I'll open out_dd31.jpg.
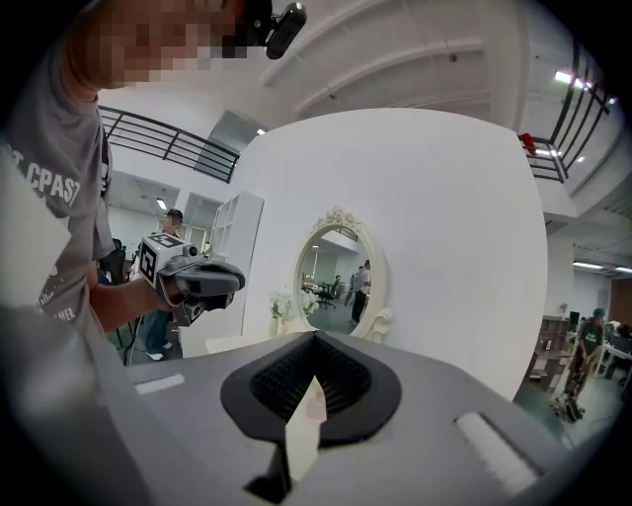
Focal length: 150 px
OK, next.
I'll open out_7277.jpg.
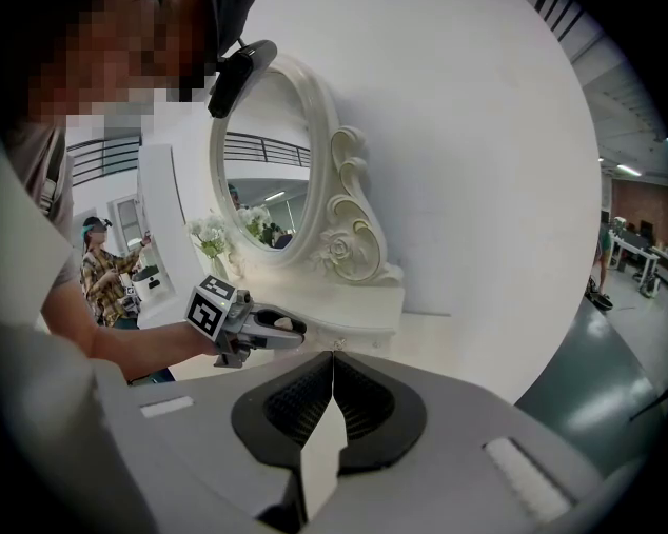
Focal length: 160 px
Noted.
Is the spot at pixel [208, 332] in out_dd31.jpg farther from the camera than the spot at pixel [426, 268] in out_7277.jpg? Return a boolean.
true
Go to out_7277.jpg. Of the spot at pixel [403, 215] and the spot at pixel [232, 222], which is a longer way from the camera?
the spot at pixel [232, 222]
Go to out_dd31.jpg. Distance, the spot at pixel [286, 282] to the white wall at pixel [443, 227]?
0.86 m
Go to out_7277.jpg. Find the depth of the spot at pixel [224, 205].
0.55 m
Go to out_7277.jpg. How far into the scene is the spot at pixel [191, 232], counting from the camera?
0.44 m
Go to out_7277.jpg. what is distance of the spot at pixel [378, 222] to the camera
0.31 m
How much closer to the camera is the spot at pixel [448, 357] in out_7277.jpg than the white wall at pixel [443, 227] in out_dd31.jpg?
0.12 m
